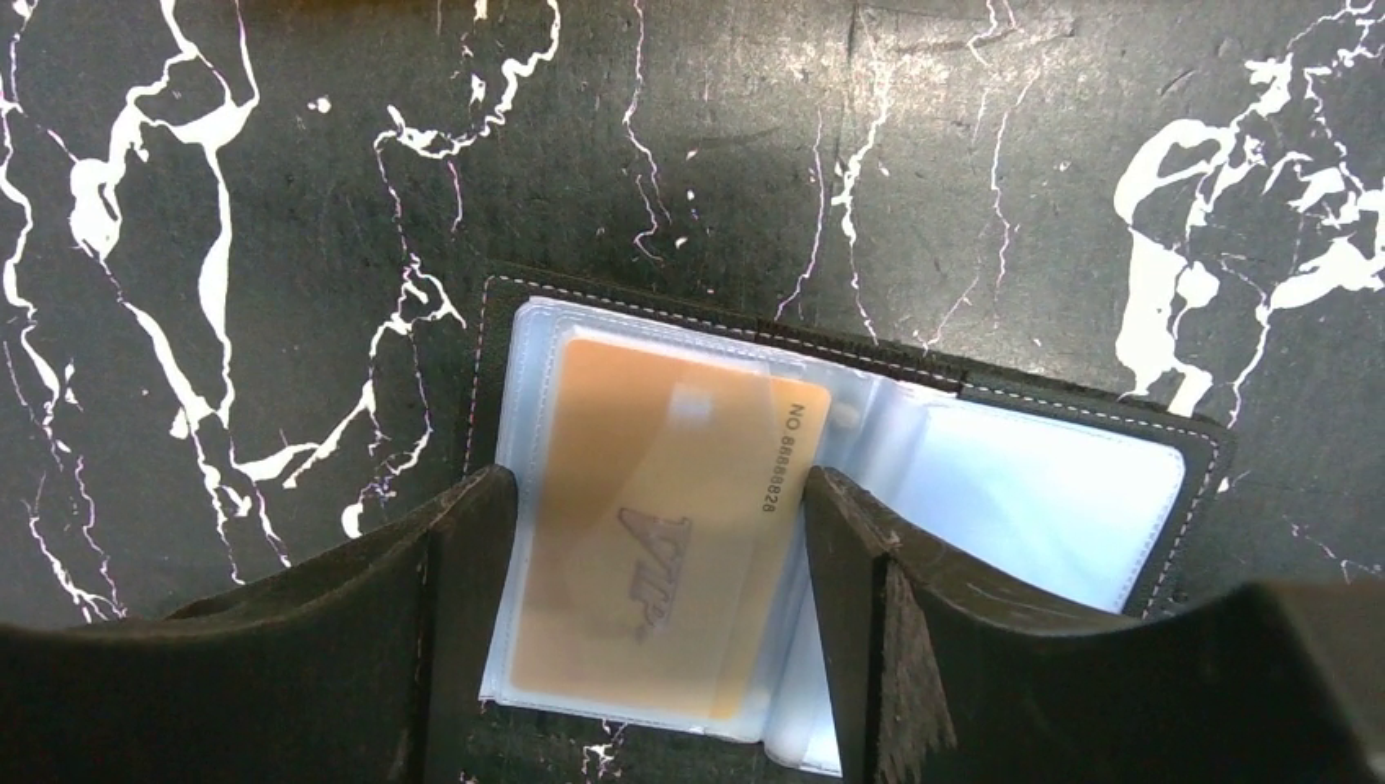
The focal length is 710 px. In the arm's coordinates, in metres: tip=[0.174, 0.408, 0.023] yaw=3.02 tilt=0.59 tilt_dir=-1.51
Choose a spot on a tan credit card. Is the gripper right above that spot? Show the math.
Tan credit card: pixel (685, 433)
Where the gripper would land: (656, 483)
Offset right in the picture ≈ 0.007 m
Offset up in the picture ≈ 0.012 m
Picture right, in the arm's axes = (cos(yaw), sin(yaw)) = (cos(3.02), sin(3.02)) = (-0.993, 0.121)
Picture up, in the arm's axes = (-sin(yaw), cos(yaw)) = (-0.121, -0.993)
Move = offset right × picture right + offset up × picture up = 0.007 × (-0.993, 0.121) + 0.012 × (-0.121, -0.993) = (-0.008, -0.011) m
Goal = tip + move = (0.174, 0.408) + (-0.008, -0.011) = (0.166, 0.397) m
Length of the move = √((-0.008)² + (-0.011)²) = 0.014 m
Lined up (within 0.02 m)? 0.014 < 0.02, so yes
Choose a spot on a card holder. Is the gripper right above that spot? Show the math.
Card holder: pixel (637, 396)
Where the gripper would land: (656, 483)
Offset right in the picture ≈ -0.003 m
Offset up in the picture ≈ 0.020 m
Picture right, in the arm's axes = (cos(yaw), sin(yaw)) = (cos(3.02), sin(3.02)) = (-0.993, 0.121)
Picture up, in the arm's axes = (-sin(yaw), cos(yaw)) = (-0.121, -0.993)
Move = offset right × picture right + offset up × picture up = -0.003 × (-0.993, 0.121) + 0.020 × (-0.121, -0.993) = (0.001, -0.020) m
Goal = tip + move = (0.174, 0.408) + (0.001, -0.020) = (0.175, 0.388) m
Length of the move = √(0.001² + (-0.020)²) = 0.02002 m
Lined up (within 0.02 m)? 0.02002 ≥ 0.02, so no
